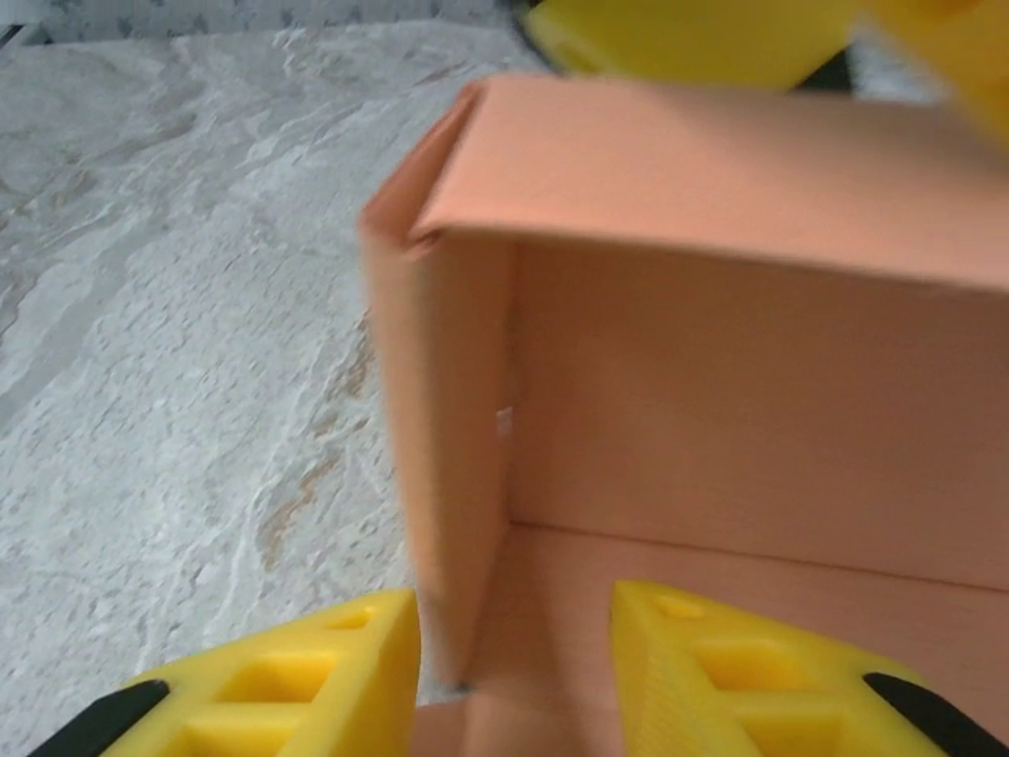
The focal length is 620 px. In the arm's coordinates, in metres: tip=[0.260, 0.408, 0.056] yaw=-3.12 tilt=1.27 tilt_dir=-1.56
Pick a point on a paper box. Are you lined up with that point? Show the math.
Paper box: at (741, 396)
Spot straight below the gripper: (508, 701)
Gap right in the image ≈ 0.040 m
Gap up in the image ≈ 0.031 m
Image right, in the arm's axes = (cos(yaw), sin(yaw)) = (cos(-3.12), sin(-3.12)) = (-1.000, -0.022)
Image up, in the arm's axes = (-sin(yaw), cos(yaw)) = (0.022, -1.000)
Move = gap right * image right + gap up * image up = 0.040 * (-1.000, -0.022) + 0.031 * (0.022, -1.000) = (-0.039, -0.032) m
Target = tip + move = (0.260, 0.408) + (-0.039, -0.032) = (0.221, 0.376) m
Length of the move = sqrt((-0.039)^2 + (-0.032)^2) = 0.050 m
Lined up (within 0.02 m)? 0.050 >= 0.02, so no
